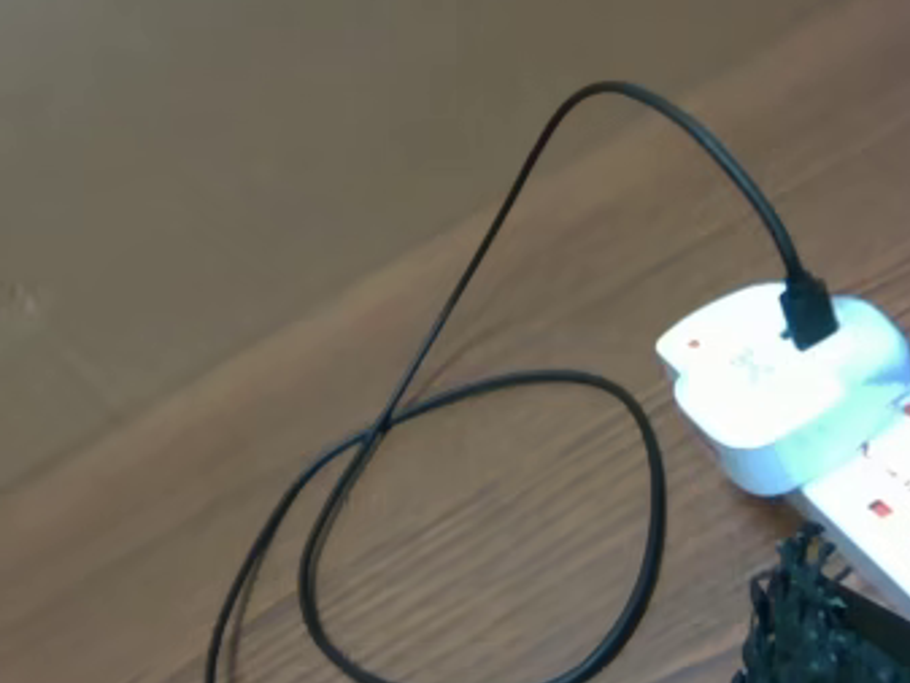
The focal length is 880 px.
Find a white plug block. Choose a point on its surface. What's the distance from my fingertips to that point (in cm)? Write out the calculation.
Where the fingertips would meet: pixel (333, 606), depth ≈ 9.5 cm
White plug block: pixel (784, 406), depth ≈ 27.7 cm
Ahead = object depth - fingertip depth = 27.7 - 9.5 = 18.2 cm
Right of the fingertips ≈ 14.3 cm
Down from the fingertips ≈ 0.4 cm
Distance = sqrt(ahead^2 + right^2 + down^2) = sqrt(18.2^2 + 14.3^2 + 0.4^2) = 23.1 cm
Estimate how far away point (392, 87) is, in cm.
58.7
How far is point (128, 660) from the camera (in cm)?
43.7
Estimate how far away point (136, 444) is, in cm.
61.9
